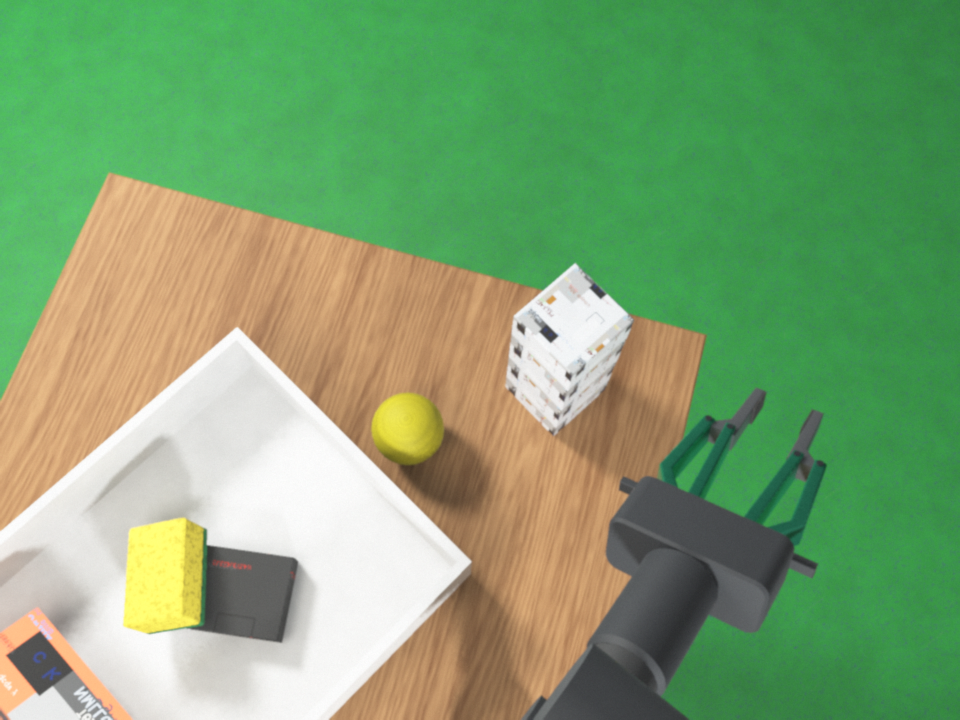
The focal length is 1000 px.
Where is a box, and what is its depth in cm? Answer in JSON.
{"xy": [247, 593], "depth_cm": 87.2}
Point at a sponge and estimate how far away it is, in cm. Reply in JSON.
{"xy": [165, 577], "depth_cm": 83.6}
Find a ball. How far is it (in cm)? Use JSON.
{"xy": [407, 428], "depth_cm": 88.5}
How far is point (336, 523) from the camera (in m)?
0.919
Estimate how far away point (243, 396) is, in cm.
95.9
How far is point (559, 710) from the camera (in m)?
0.346
